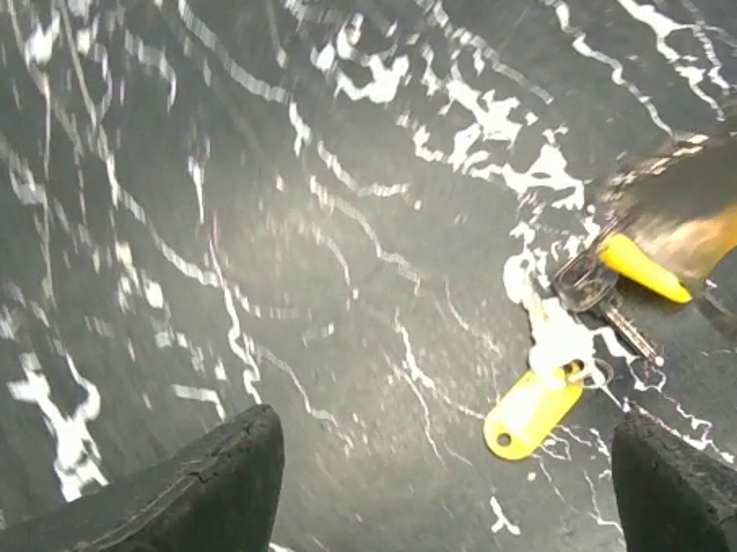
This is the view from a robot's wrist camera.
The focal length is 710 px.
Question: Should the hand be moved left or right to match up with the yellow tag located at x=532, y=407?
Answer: Right, no doubt.

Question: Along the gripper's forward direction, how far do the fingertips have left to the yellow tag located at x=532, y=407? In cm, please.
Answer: 7.6 centimetres forward.

